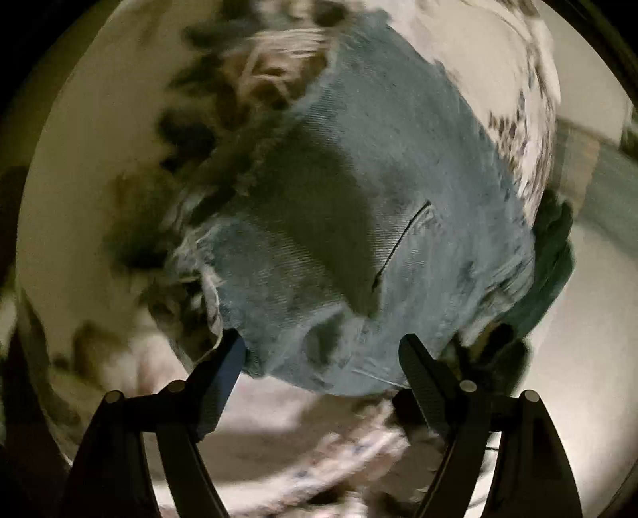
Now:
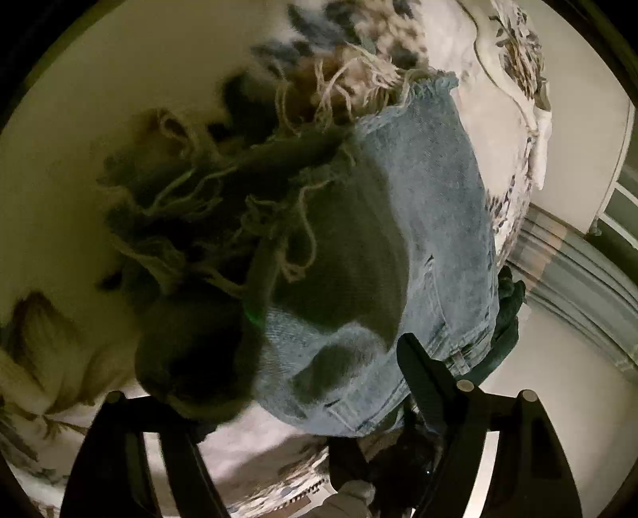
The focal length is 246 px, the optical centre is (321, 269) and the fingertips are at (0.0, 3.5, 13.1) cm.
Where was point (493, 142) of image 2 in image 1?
[485, 61]
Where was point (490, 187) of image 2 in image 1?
[493, 109]
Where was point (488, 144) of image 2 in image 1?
[480, 64]
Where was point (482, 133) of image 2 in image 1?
[468, 57]
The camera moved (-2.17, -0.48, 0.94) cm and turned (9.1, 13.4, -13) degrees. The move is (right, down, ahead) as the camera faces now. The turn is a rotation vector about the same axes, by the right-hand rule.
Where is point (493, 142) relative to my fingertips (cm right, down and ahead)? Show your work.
Same point in image 1: (485, 61)
Lens distortion: too large to triangulate
Estimated depth ≈ 18.4 cm
Right of the camera ≈ 18.1 cm
Down from the camera ≈ -13.4 cm
Offset = (right, down, depth) - fingertips = (18.1, -13.4, 18.4) - (0.0, 3.5, 13.1) = (18.1, -16.9, 5.3) cm
Would closing now pinch that exact spot? no
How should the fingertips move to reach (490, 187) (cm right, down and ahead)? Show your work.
Same point in image 1: (493, 109)
Lens distortion: too large to triangulate
Estimated depth ≈ 22.0 cm
Right of the camera ≈ 19.3 cm
Down from the camera ≈ -9.4 cm
Offset = (right, down, depth) - fingertips = (19.3, -9.4, 22.0) - (0.0, 3.5, 13.1) = (19.3, -12.9, 8.9) cm
Would closing now pinch that exact spot? no
